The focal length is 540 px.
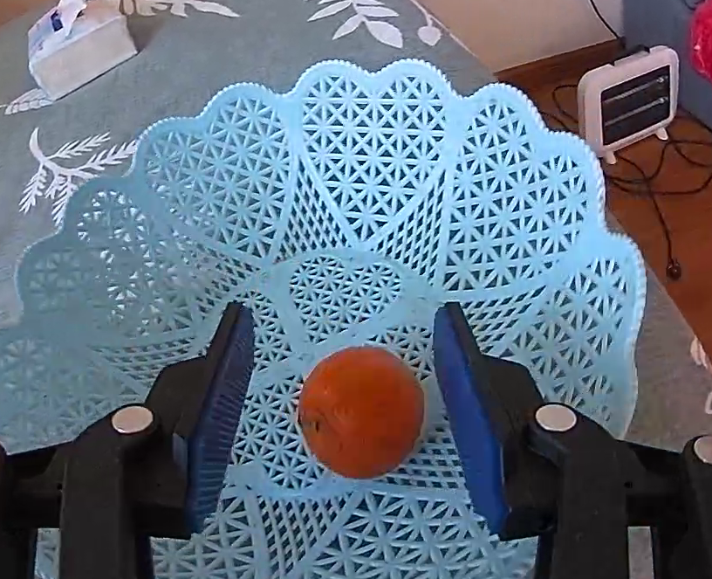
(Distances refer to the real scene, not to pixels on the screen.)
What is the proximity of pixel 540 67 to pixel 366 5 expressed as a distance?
4.111 ft

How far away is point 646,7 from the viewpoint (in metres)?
1.182

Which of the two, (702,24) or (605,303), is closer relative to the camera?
(605,303)

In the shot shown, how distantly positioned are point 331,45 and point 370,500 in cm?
28.5

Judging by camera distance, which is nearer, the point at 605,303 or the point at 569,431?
the point at 569,431

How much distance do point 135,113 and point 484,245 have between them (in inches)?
10.93

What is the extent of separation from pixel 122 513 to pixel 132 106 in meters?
0.356

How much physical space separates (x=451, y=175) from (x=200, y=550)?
157mm

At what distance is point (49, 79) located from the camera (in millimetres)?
374

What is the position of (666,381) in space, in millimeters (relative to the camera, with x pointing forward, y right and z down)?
(162, 106, 36)

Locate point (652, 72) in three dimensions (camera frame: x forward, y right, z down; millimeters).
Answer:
(1068, 722, -483)

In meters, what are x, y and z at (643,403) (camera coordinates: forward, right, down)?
(0.159, 0.095, 0.042)

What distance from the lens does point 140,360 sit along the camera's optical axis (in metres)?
0.204

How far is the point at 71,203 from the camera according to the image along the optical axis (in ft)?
0.663

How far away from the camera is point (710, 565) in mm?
51

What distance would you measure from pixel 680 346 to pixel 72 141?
0.386 metres

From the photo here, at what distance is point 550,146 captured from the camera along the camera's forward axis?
0.509 ft

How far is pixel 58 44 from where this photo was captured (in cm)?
36.2

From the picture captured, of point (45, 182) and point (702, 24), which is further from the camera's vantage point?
point (702, 24)

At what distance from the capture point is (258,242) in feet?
0.756

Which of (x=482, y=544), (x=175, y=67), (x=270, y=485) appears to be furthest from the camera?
(x=175, y=67)

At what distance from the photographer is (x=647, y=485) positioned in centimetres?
7.0

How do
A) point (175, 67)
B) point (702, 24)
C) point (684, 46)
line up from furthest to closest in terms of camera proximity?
point (684, 46) → point (702, 24) → point (175, 67)
